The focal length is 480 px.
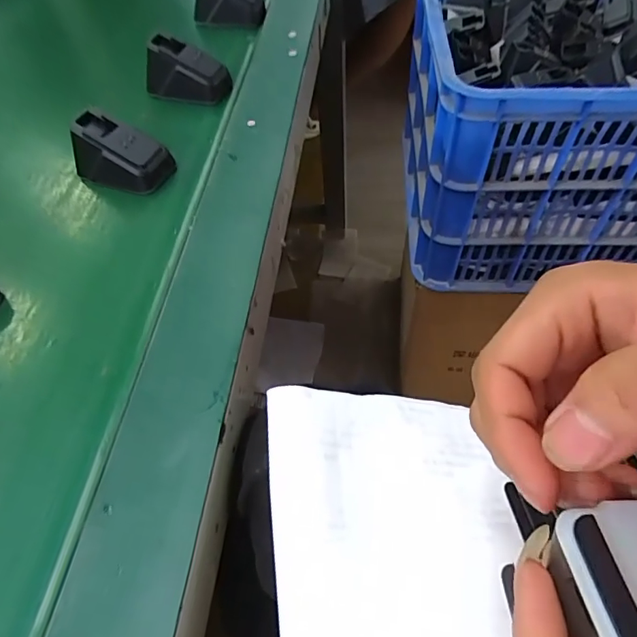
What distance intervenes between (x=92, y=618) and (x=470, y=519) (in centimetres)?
17.3

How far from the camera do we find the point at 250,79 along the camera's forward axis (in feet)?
1.427

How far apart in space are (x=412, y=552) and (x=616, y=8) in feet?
2.325

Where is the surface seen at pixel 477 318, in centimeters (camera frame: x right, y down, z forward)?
(25.9, 0.1, 79.0)

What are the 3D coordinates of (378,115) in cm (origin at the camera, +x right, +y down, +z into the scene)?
(18.7, -63.8, 152.2)

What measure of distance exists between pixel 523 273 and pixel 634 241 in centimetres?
13.3

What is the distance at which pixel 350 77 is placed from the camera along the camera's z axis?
134.4cm

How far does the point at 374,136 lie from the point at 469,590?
5.069 ft

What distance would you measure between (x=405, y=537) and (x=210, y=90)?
0.372 m

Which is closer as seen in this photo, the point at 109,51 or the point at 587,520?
the point at 587,520

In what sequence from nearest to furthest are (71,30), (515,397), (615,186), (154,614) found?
(515,397) → (154,614) → (615,186) → (71,30)

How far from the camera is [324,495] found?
22.4 centimetres

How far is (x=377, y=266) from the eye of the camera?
1218mm

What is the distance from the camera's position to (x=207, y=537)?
24.1 centimetres

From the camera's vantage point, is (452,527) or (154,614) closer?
(154,614)

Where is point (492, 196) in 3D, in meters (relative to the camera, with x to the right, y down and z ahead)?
(0.202, -0.142, 0.563)

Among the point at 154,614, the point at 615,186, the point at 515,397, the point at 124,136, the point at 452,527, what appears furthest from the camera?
the point at 615,186

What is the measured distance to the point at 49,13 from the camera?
2.939 ft

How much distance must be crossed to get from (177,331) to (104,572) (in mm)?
121

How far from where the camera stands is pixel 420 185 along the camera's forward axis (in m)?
0.696

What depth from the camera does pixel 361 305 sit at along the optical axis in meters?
1.148

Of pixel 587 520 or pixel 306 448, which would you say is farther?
pixel 306 448

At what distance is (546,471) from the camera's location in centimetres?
14.2
